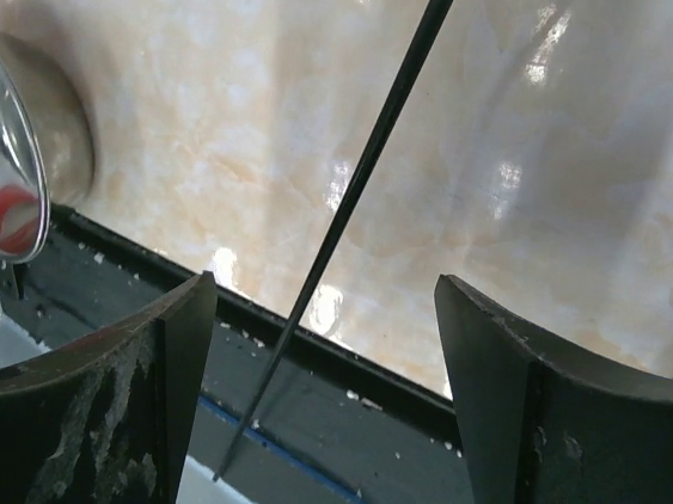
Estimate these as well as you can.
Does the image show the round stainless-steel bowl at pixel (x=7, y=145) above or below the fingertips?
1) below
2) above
2
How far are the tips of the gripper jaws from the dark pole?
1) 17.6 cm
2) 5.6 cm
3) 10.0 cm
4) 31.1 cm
2
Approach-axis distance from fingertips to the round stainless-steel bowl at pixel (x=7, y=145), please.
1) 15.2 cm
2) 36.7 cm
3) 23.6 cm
1
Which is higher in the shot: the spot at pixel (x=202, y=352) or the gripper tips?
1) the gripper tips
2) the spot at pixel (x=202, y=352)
1
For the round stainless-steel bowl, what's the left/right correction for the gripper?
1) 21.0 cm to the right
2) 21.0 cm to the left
2
